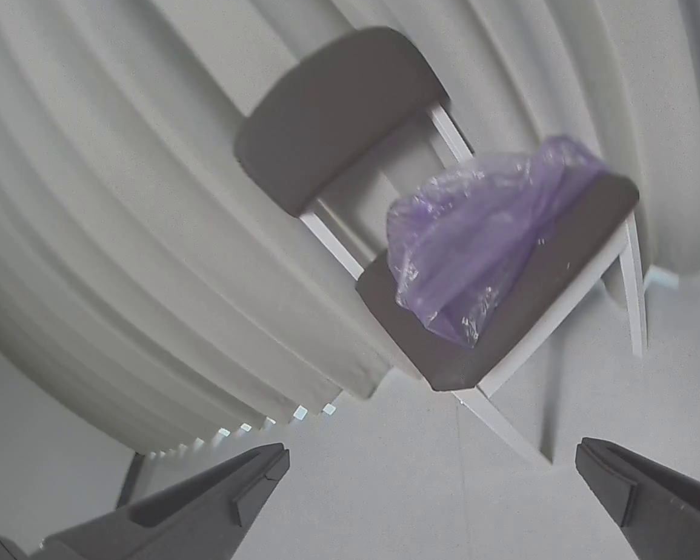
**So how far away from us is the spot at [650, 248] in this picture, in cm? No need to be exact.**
54 centimeters.

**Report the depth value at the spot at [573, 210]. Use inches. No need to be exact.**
13 inches.

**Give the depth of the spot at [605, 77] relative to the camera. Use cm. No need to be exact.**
36 centimeters.

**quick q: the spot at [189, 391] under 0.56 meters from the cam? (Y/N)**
N.

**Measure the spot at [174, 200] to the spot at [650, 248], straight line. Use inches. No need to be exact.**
45 inches.

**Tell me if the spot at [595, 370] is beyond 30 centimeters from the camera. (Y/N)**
Y.

